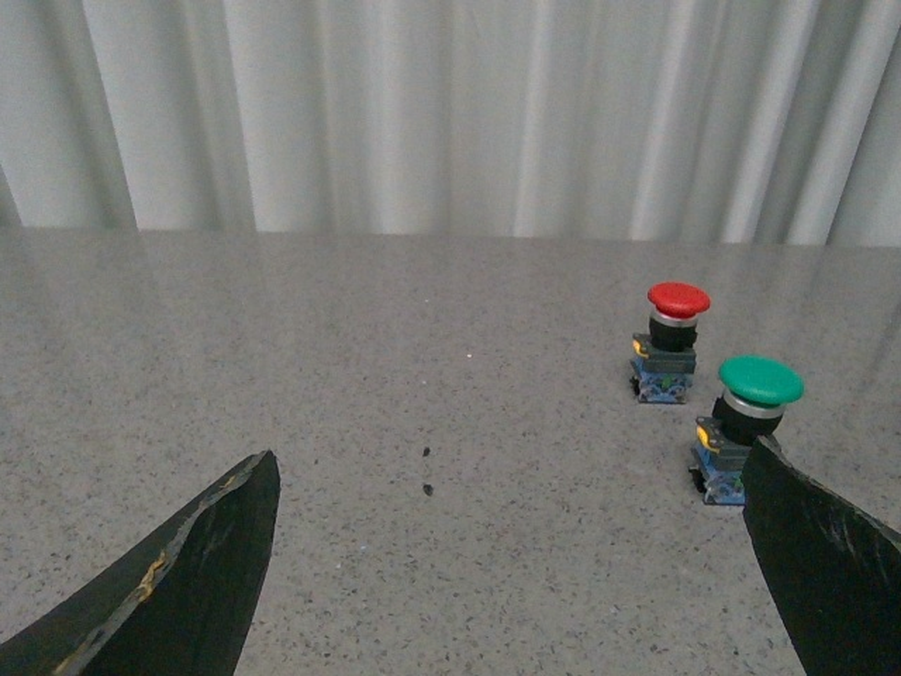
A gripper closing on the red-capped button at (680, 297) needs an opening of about 3.6 centimetres.
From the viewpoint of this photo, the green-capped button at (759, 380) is 27.2 centimetres away.
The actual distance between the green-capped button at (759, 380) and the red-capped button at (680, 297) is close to 9.4 centimetres.
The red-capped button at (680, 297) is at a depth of 35.3 centimetres.
